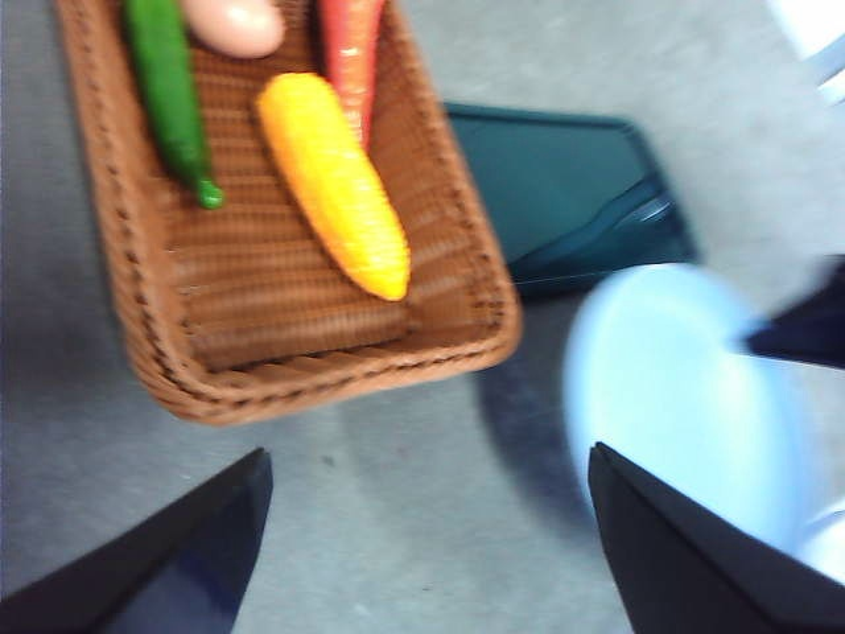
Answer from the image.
Q1. In a mirror-image copy of this photo, is the yellow corn to the left or right of the green pepper at x=153, y=20?
A1. left

Q2. Sweeping the gripper from the image's right edge toward its left edge, which object does it meet first, the green pepper at x=153, y=20 or the yellow corn?
A2. the yellow corn

